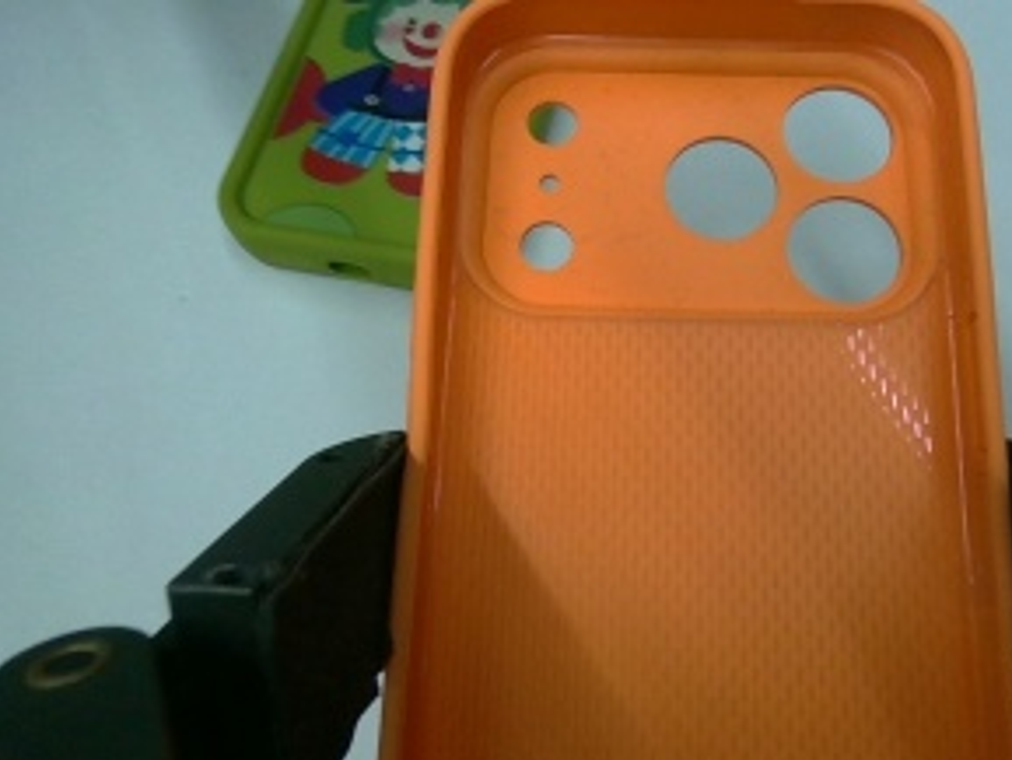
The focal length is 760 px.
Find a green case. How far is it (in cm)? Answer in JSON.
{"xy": [320, 183], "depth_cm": 19.1}
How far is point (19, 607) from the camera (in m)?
0.171
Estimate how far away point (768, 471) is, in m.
0.089
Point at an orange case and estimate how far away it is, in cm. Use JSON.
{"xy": [709, 660], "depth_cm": 8.4}
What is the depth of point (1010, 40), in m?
0.212
